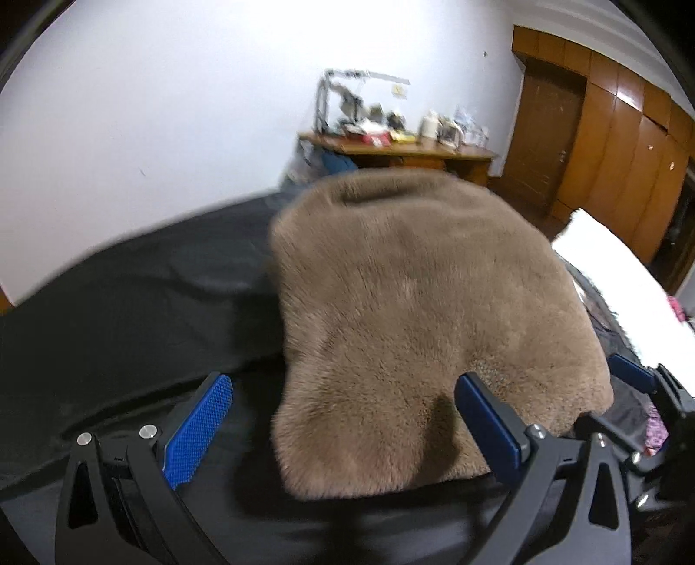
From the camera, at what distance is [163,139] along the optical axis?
0.999m

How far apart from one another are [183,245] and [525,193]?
453.4cm

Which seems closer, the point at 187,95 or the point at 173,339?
the point at 173,339

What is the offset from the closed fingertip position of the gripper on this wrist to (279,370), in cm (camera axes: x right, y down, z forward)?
(-4.8, 2.1, 6.6)

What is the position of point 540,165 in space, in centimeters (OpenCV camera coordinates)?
(290.6, -195.2, 279.8)

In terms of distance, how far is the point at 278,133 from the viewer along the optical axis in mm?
1403

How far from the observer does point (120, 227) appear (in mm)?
1116

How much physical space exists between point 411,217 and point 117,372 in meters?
0.284

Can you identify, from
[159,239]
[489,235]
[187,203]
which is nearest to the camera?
[489,235]

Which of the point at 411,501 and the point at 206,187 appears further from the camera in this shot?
the point at 206,187

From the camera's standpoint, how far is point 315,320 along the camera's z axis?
14.3cm

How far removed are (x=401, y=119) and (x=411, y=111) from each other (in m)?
0.190

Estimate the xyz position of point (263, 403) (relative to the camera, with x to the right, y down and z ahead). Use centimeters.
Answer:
(-5.7, 7.5, 17.6)

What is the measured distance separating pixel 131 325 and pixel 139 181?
55.15 inches

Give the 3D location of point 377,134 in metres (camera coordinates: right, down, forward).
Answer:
(0.210, -0.990, 1.410)

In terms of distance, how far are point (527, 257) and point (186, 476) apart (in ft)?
0.768

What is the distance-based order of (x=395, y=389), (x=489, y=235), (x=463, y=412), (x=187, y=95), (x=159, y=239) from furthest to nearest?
(x=187, y=95)
(x=159, y=239)
(x=489, y=235)
(x=395, y=389)
(x=463, y=412)

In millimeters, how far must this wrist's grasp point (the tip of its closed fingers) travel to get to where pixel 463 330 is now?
69

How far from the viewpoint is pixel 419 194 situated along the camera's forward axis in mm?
234

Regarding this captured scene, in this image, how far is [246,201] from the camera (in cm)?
41.7

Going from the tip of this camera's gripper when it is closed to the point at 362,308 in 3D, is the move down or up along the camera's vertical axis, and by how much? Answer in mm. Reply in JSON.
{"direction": "up", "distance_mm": 29}

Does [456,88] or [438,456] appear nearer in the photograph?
[438,456]

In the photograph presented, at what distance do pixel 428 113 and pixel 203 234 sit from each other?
95.75 inches

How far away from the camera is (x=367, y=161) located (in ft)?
4.694

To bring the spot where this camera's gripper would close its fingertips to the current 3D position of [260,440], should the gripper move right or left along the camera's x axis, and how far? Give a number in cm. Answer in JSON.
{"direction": "left", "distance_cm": 5.5}

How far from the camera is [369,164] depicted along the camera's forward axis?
145.1cm

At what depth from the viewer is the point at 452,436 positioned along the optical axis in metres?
0.105
